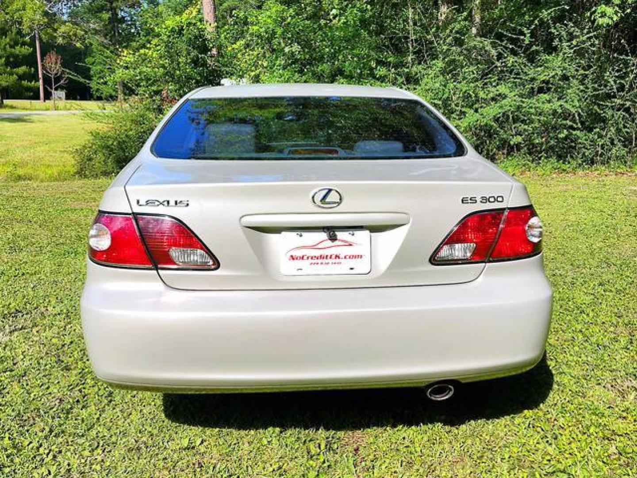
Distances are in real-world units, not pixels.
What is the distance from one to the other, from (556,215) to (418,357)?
5249 mm

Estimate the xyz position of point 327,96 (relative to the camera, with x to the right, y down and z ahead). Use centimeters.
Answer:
(5, -76, 306)

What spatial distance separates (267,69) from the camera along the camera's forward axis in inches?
438

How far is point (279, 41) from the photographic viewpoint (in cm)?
1112

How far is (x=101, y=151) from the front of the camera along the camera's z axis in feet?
35.5

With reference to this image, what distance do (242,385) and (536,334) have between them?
3.54ft

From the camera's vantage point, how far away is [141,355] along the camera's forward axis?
6.41 ft

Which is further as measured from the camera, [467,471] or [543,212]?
[543,212]

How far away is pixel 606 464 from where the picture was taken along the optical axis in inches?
86.6

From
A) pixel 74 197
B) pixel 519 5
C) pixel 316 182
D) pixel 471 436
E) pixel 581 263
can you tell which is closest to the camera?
pixel 316 182

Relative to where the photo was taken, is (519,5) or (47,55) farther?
(47,55)

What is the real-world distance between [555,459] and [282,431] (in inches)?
43.2

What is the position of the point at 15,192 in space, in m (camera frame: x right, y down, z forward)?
(-4.59, -0.70, 8.66)

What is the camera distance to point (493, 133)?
10.9 m

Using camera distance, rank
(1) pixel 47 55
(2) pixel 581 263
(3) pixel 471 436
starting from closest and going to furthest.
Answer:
1. (3) pixel 471 436
2. (2) pixel 581 263
3. (1) pixel 47 55

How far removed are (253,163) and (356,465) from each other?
1.24 metres

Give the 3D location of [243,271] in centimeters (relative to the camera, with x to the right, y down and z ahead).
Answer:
(-25, 11, 194)

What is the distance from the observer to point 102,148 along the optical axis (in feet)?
35.6

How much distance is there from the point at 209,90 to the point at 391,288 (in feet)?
6.00

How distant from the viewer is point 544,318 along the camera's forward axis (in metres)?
2.10

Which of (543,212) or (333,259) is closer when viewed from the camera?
(333,259)

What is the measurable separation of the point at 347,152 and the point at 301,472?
1297 mm

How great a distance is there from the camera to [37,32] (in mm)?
46969
